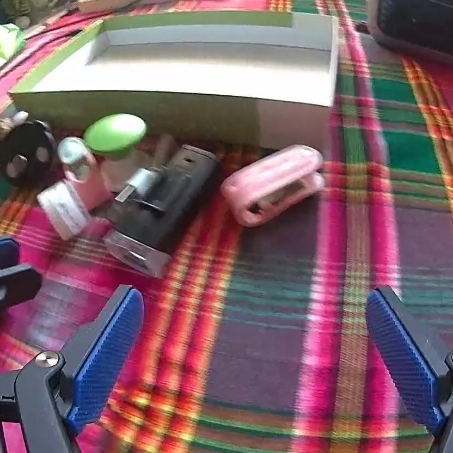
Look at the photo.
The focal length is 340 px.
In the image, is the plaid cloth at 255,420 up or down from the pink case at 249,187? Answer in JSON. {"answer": "down"}
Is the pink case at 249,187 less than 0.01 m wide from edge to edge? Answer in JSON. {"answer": false}
